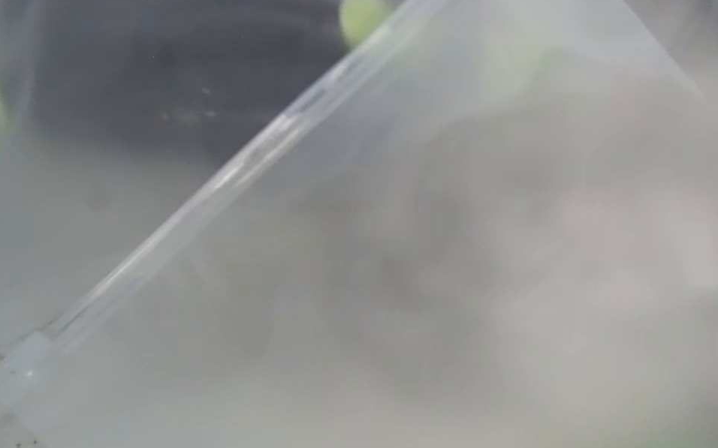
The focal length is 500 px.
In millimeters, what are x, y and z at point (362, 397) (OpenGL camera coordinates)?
(4, -63, -203)

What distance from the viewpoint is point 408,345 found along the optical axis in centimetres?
20.3

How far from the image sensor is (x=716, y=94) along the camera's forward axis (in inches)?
7.88

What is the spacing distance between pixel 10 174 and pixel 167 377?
3.74 inches

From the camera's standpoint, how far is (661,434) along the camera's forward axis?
0.606ft

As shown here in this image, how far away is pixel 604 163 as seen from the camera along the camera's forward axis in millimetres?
203

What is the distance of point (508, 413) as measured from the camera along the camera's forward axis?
0.636ft

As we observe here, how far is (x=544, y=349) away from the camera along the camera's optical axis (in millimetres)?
195

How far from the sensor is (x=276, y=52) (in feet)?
0.650

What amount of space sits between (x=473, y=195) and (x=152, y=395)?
0.143 metres

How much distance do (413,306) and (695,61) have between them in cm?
16.1

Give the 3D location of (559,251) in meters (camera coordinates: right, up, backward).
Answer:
(0.085, -0.011, -0.200)

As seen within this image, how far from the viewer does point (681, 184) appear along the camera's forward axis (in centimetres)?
19.8

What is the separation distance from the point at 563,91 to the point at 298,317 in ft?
0.464

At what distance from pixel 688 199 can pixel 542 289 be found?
7.7 centimetres

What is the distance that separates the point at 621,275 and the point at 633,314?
1.6 cm

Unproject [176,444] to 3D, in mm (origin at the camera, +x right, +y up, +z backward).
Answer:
(-64, -77, -211)

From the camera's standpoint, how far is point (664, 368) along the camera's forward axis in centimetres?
18.8
